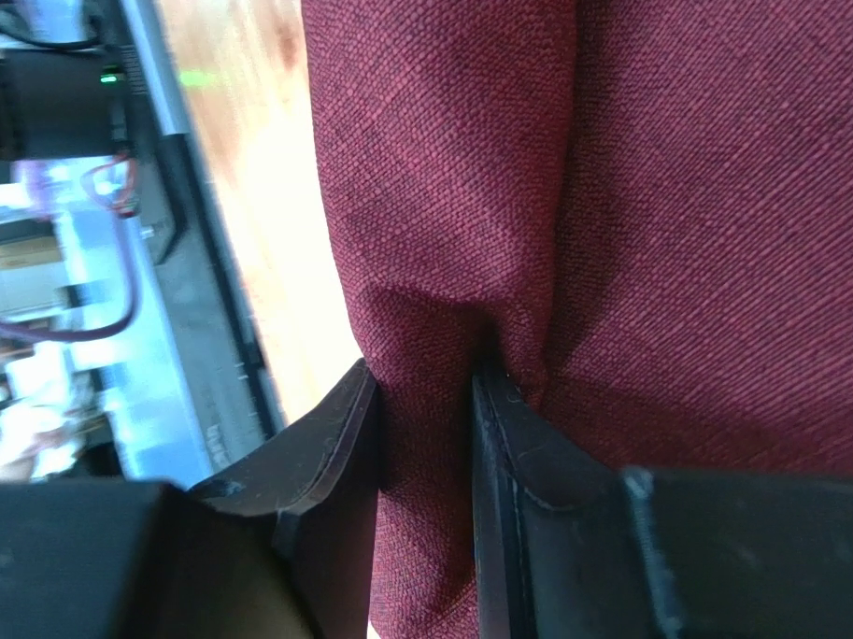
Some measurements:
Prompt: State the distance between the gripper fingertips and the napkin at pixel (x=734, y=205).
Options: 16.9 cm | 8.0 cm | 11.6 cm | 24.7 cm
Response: 8.0 cm

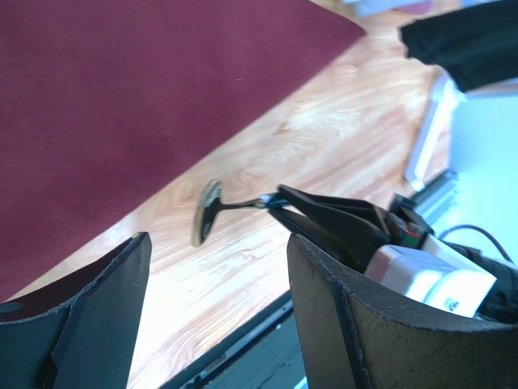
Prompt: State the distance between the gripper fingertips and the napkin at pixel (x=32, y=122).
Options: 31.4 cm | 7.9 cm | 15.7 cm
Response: 15.7 cm

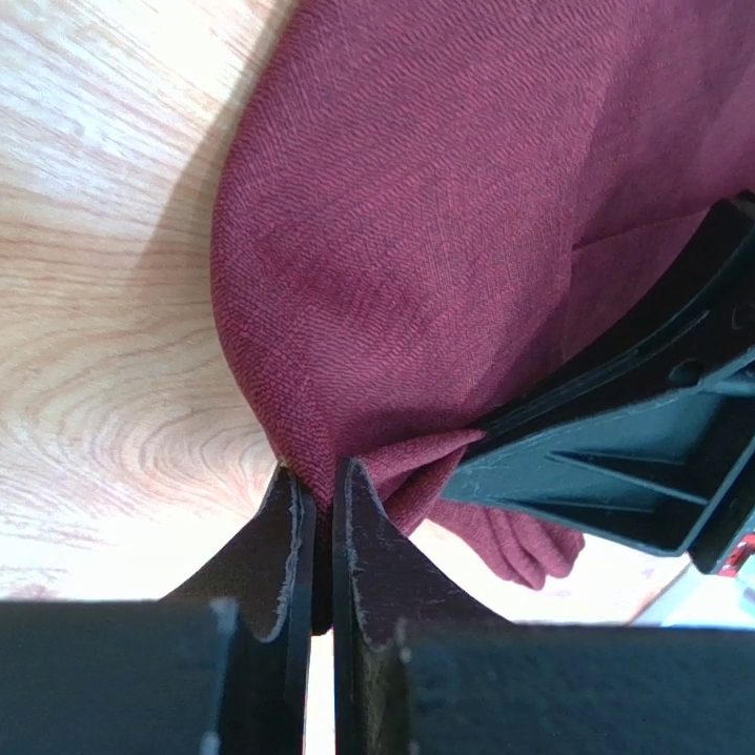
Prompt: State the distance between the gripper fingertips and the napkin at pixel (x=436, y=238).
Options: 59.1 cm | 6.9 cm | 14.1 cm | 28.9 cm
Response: 6.9 cm

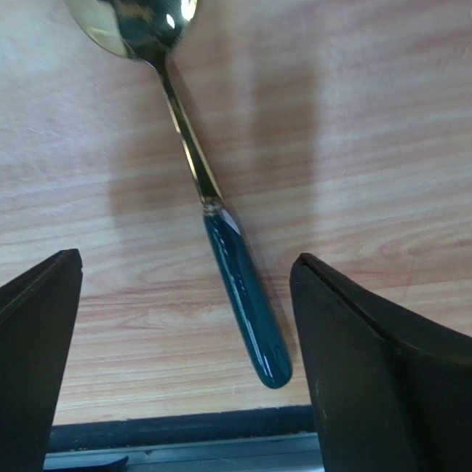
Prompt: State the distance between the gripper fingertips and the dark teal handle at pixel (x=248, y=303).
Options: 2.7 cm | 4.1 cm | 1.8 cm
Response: 4.1 cm

